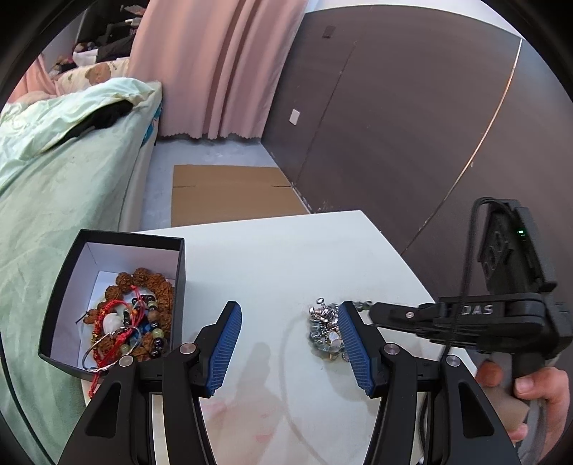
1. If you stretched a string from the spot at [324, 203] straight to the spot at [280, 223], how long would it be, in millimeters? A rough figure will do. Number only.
768
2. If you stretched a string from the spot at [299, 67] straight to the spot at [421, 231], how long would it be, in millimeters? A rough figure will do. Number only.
1220
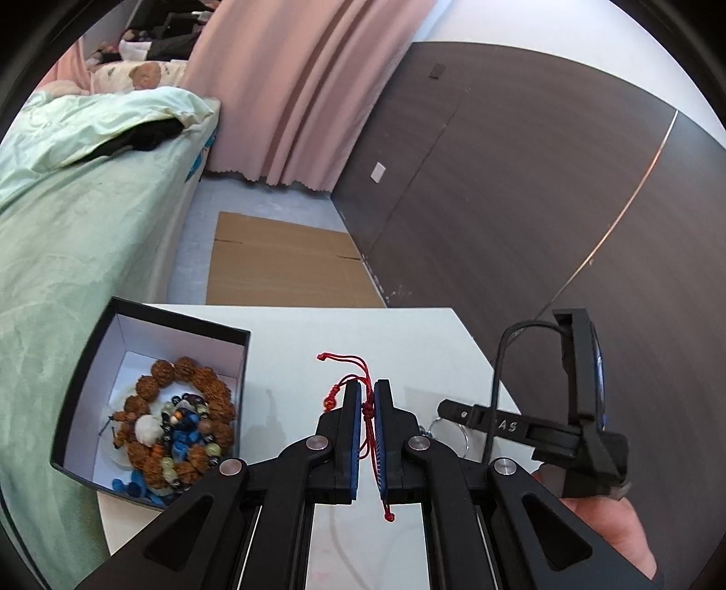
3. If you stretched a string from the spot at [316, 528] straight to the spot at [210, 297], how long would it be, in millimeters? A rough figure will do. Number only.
793
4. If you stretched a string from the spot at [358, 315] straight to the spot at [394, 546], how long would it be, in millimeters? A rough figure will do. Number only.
236
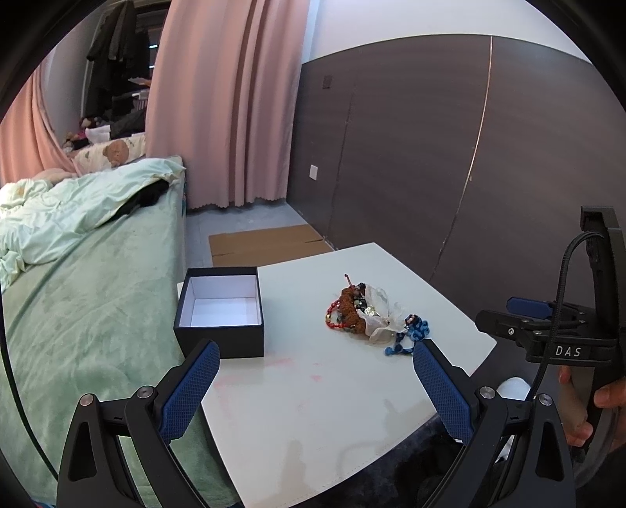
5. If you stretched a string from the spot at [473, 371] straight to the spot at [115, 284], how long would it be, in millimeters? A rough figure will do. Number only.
616
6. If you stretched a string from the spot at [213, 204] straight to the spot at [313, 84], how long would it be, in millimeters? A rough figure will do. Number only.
1132
